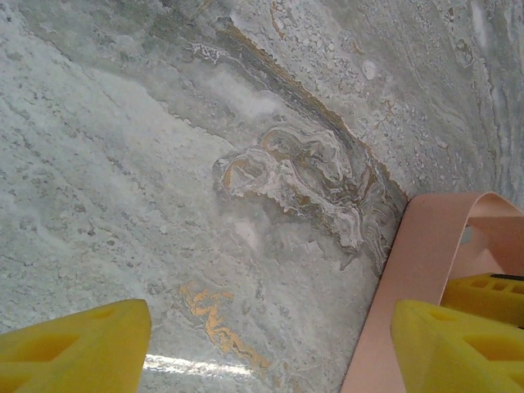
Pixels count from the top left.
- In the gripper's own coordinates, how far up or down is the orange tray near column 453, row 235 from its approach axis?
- Down: 0.021m.
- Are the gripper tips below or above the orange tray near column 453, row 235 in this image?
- Below.
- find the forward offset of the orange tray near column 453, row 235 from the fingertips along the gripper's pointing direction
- 0.079m.
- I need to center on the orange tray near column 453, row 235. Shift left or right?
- Right.
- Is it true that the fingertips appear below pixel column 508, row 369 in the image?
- No.
